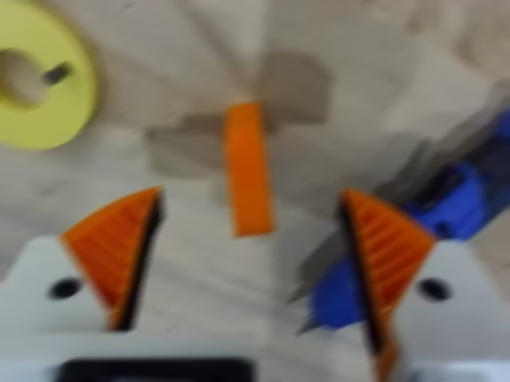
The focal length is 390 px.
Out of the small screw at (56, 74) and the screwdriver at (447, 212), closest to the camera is the small screw.
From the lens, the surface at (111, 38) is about 23.1 cm away.
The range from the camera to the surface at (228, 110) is 25.5 cm.
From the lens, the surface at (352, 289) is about 28.3 cm away.
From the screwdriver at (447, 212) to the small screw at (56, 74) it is 25.2 cm.
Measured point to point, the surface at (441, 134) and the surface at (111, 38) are 22.4 cm apart.
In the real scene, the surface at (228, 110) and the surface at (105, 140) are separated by 8.8 cm, point to point.
